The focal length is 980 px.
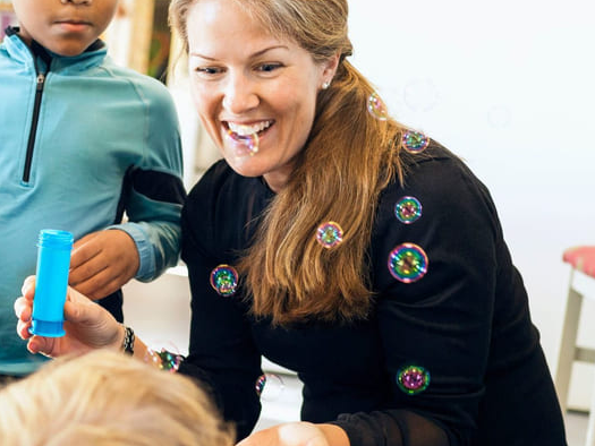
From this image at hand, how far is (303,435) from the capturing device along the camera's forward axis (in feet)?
2.86

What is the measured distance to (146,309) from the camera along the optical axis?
220 cm

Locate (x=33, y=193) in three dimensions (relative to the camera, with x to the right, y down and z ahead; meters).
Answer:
(-0.32, -0.04, 1.16)

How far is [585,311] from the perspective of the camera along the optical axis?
2.81m

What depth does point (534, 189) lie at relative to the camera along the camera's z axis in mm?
2767

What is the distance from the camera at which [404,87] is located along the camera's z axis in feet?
9.09

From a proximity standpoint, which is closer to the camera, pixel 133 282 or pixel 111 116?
pixel 111 116

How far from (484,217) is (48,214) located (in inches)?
20.0

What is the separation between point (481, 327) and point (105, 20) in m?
0.58

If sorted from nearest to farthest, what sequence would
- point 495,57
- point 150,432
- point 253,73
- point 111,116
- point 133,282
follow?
1. point 150,432
2. point 253,73
3. point 111,116
4. point 133,282
5. point 495,57

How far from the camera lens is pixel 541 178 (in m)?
2.76

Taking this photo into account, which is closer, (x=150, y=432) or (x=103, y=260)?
(x=150, y=432)

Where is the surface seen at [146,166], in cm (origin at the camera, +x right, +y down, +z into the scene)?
(-19, -7, 123)

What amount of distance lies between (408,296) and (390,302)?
0.02 meters

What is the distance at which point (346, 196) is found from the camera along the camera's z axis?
3.36ft

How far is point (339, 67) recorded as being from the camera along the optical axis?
110 centimetres

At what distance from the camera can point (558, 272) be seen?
278cm

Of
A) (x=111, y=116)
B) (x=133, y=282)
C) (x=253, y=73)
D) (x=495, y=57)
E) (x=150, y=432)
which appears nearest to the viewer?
(x=150, y=432)

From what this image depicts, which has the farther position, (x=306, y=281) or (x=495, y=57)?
(x=495, y=57)

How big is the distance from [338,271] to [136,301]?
1.23 m

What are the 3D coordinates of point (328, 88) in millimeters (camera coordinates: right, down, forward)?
(32, -146, 1078)

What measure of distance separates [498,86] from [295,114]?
5.99 ft

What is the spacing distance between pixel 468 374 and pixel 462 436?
0.21 feet
